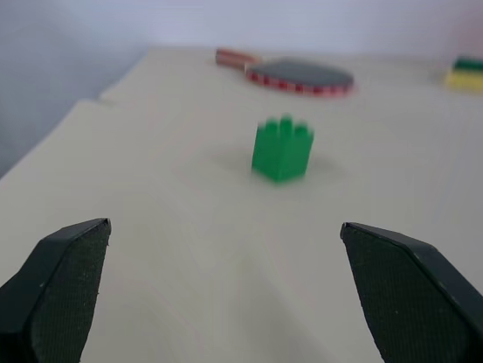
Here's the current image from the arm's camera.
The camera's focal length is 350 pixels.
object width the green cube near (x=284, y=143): 4.1 centimeters
